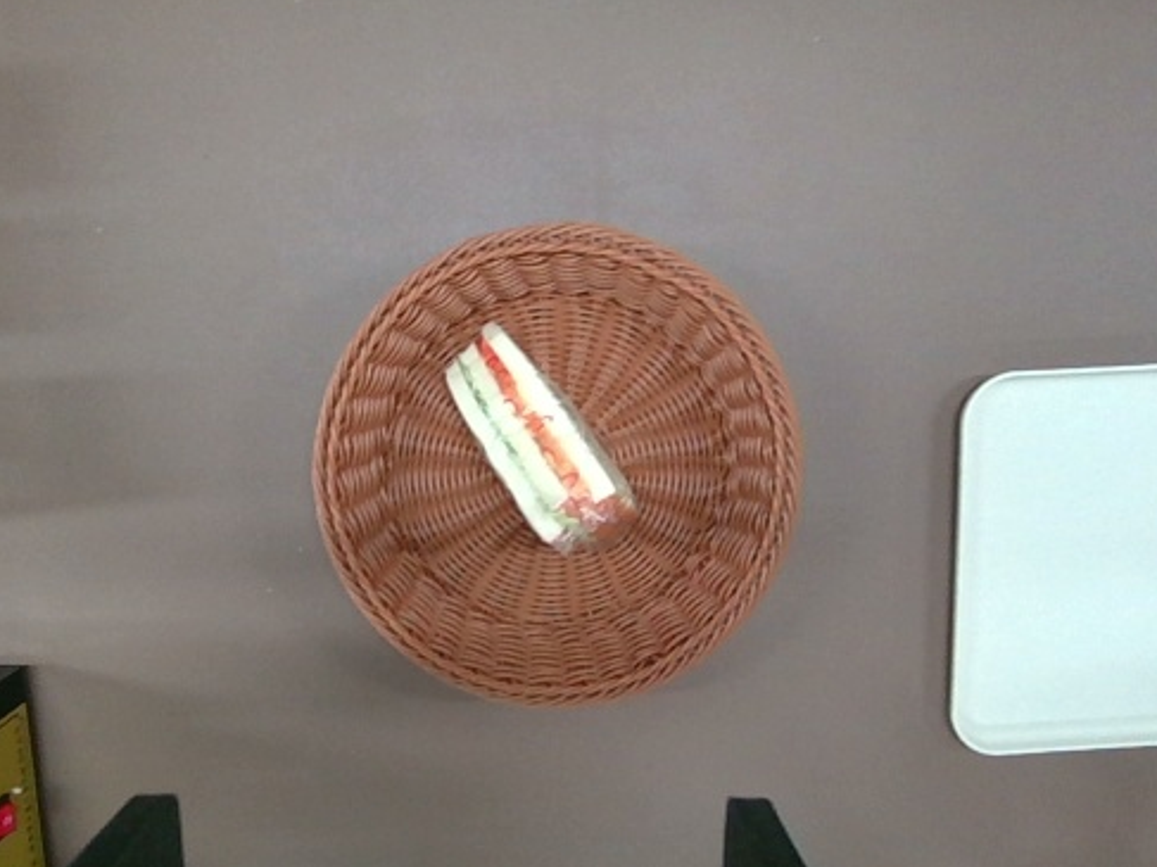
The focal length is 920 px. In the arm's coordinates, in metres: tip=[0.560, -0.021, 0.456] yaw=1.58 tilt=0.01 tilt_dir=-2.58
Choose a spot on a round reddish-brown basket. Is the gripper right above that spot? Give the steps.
Round reddish-brown basket: pixel (405, 552)
Going straight down, the gripper lands at: (511, 489)
Offset right in the image ≈ -0.070 m
Offset up in the image ≈ -0.038 m
Image right, in the arm's axes = (cos(yaw), sin(yaw)) = (cos(1.58), sin(1.58)) = (-0.009, 1.000)
Image up, in the arm's axes = (-sin(yaw), cos(yaw)) = (-1.000, -0.009)
Move = offset right · image right + offset up · image up = -0.070 · (-0.009, 1.000) + (-0.038) · (-1.000, -0.009) = (0.039, -0.070) m
New position = tip + move = (0.560, -0.021) + (0.039, -0.070) = (0.599, -0.091) m
Length of the move = √(0.039² + (-0.070)²) = 0.080 m
Lined up (within 0.02 m)? 0.080 ≥ 0.02, so no
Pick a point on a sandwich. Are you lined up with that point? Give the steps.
Sandwich: pixel (535, 438)
Going straight down, the gripper lands at: (511, 489)
Offset right in the image ≈ 0.015 m
Offset up in the image ≈ 0.041 m
Image right, in the arm's axes = (cos(yaw), sin(yaw)) = (cos(1.58), sin(1.58)) = (-0.009, 1.000)
Image up, in the arm's axes = (-sin(yaw), cos(yaw)) = (-1.000, -0.009)
Move = offset right · image right + offset up · image up = 0.015 · (-0.009, 1.000) + 0.041 · (-1.000, -0.009) = (-0.041, 0.015) m
New position = tip + move = (0.560, -0.021) + (-0.041, 0.015) = (0.519, -0.006) m
Length of the move = √((-0.041)² + 0.015²) = 0.044 m
Lined up (within 0.02 m)? 0.044 ≥ 0.02, so no
